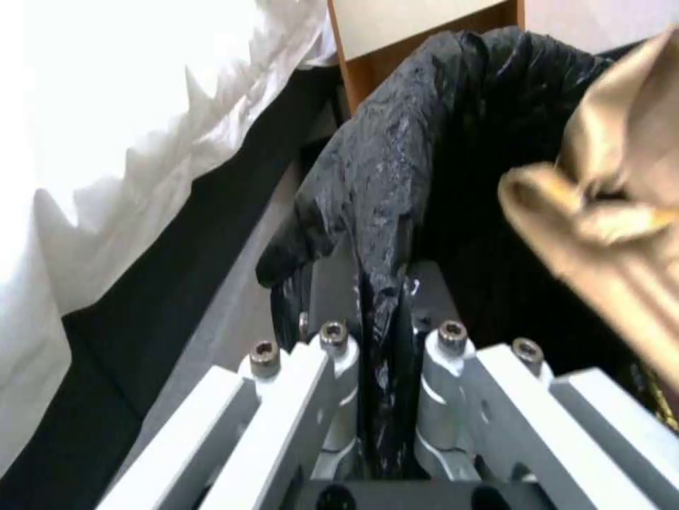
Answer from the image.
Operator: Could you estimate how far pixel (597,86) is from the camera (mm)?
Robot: About 134 mm.
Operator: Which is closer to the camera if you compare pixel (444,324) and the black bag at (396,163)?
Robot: Pixel (444,324).
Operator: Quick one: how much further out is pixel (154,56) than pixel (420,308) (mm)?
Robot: About 230 mm.
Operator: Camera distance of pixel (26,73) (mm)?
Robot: About 224 mm.
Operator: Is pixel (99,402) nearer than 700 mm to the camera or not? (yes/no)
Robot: Yes.
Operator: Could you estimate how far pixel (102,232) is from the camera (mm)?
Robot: About 259 mm.
